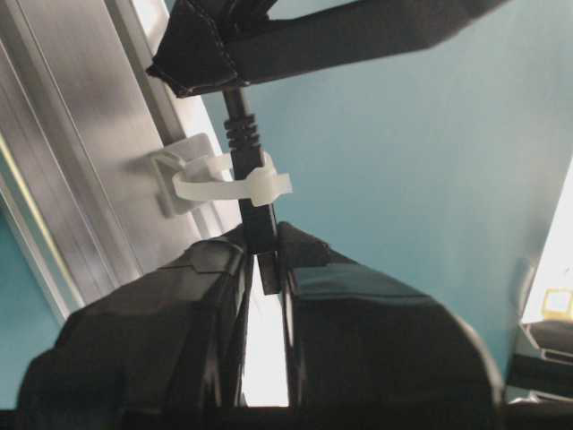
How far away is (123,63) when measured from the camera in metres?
0.16

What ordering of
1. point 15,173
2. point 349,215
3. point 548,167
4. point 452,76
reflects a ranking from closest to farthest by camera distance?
point 15,173
point 349,215
point 452,76
point 548,167

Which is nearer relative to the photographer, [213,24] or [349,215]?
[213,24]

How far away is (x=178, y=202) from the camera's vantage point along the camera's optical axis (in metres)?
0.16

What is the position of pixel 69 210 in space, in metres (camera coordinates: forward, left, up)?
(0.148, 0.054, 0.000)

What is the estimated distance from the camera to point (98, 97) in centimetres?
15.3

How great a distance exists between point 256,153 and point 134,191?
0.04 m

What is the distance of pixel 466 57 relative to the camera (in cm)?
31.4

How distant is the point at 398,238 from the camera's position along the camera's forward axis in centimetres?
27.7

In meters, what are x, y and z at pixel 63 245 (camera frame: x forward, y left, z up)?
(0.147, 0.055, -0.009)

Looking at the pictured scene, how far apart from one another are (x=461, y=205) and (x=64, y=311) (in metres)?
0.22

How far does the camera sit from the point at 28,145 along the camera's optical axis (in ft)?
0.46

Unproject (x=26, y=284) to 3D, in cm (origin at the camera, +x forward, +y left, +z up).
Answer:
(16.7, 7.3, -2.2)

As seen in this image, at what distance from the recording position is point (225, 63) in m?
0.15

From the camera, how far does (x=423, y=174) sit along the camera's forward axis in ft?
0.95

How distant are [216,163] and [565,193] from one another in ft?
1.04

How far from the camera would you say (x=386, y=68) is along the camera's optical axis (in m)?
0.27

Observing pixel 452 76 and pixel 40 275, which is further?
pixel 452 76

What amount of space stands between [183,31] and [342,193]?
0.12 m

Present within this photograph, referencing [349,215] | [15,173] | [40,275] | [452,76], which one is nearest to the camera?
[15,173]

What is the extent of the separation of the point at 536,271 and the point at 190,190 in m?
0.30

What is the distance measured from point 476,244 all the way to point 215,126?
0.603ft
